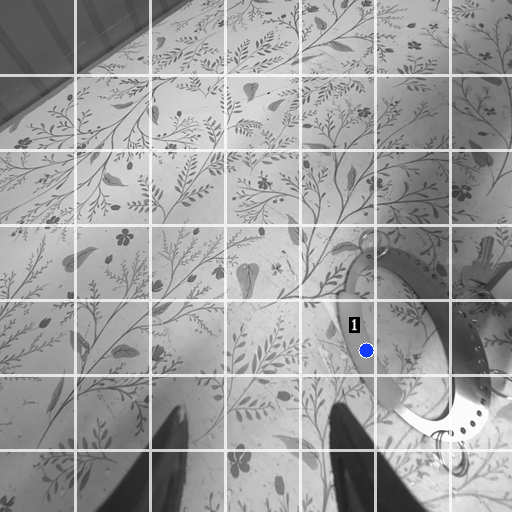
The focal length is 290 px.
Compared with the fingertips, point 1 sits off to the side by 8 centimeters right.
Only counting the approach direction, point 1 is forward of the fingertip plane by 10 centimeters.
